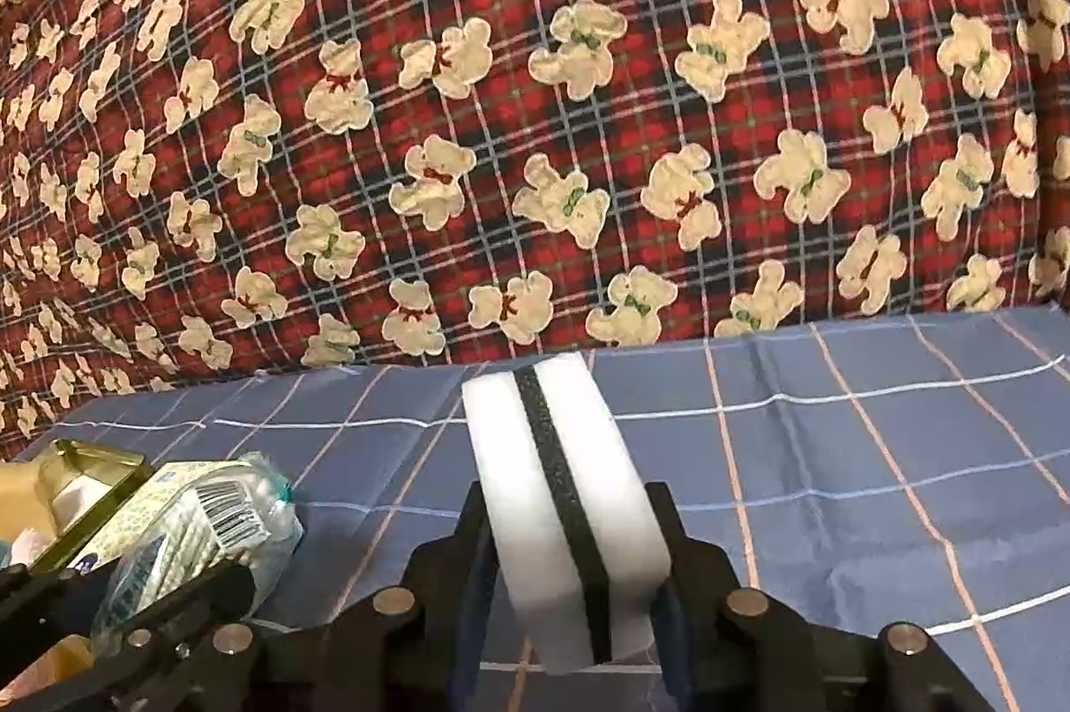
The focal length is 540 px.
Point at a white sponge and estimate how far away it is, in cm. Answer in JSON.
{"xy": [579, 541], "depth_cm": 8.4}
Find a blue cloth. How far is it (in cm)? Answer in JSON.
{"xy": [839, 457], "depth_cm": 25.9}
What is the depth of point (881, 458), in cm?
24.9
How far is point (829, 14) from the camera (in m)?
0.303
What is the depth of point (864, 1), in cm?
28.9
